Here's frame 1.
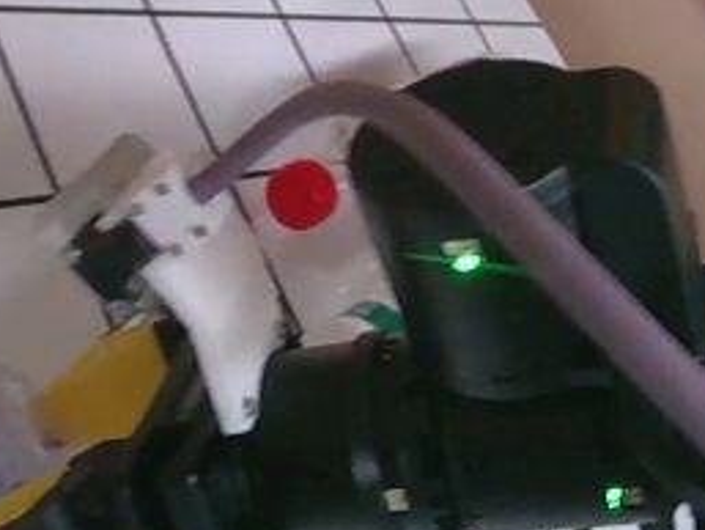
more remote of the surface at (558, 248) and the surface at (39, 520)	surface at (39, 520)
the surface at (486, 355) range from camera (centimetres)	25.3
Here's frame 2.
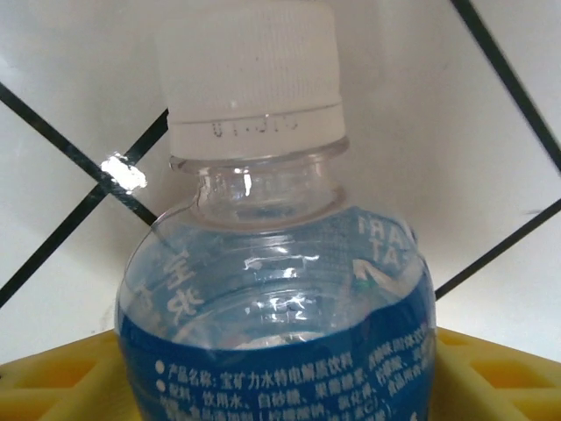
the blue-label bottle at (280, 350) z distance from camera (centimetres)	5.4
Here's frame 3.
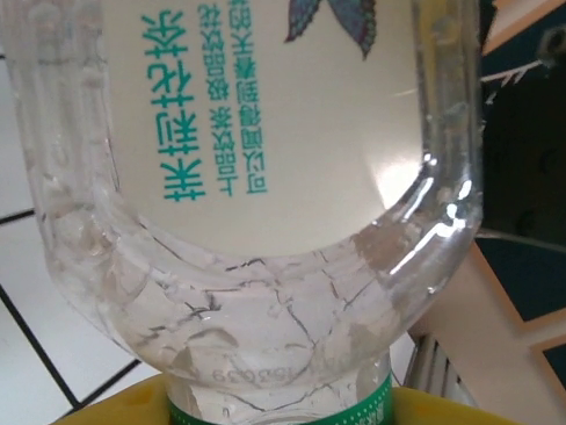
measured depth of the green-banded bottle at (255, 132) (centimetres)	6.0
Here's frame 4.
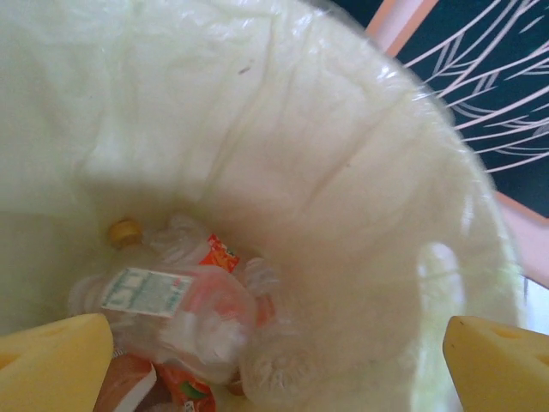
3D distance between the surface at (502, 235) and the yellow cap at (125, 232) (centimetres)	31.4
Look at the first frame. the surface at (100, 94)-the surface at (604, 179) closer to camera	surface at (604, 179)
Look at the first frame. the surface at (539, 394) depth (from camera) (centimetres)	26.2
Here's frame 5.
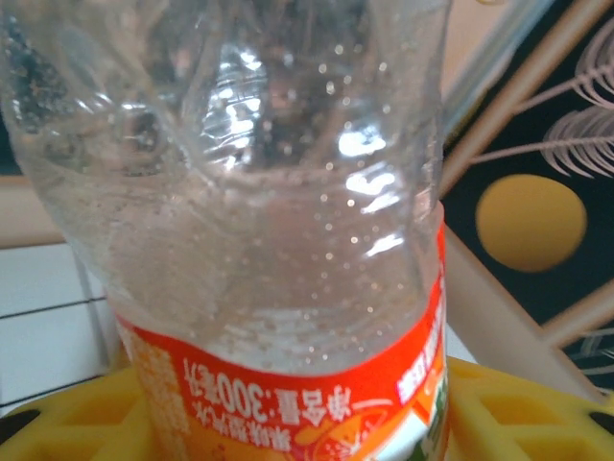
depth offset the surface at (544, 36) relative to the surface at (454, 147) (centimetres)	-13.8
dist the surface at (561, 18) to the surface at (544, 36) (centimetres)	3.1
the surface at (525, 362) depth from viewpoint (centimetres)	70.6
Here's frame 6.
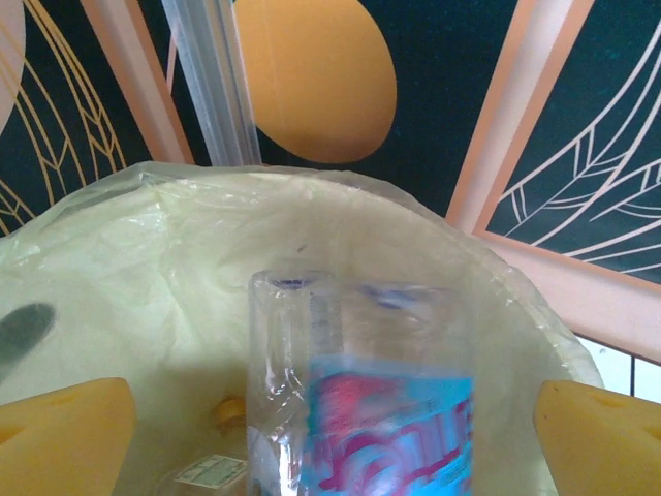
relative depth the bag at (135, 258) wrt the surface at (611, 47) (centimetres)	-4.6
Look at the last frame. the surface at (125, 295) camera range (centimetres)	21.8
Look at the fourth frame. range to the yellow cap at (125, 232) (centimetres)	34.0
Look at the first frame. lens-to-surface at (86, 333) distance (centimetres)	43.3
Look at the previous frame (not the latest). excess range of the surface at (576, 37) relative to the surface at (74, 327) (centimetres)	15.9
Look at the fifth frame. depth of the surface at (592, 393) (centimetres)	63.2
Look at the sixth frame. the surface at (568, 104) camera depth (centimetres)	28.9
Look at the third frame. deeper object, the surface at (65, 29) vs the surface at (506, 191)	surface at (506, 191)
